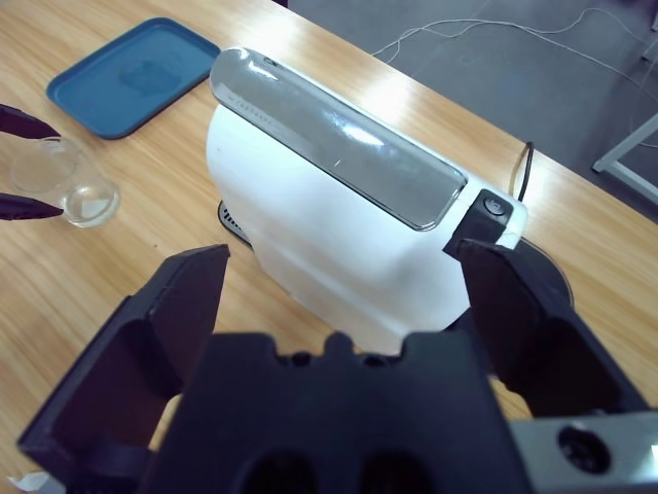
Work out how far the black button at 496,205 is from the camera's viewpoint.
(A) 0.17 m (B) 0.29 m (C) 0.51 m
A
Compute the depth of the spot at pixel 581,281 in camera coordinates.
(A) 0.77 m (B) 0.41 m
B
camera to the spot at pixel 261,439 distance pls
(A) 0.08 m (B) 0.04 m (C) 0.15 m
B
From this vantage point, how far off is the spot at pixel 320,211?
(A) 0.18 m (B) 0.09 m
A
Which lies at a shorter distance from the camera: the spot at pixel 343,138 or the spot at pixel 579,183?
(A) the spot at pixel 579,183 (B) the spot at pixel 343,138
B
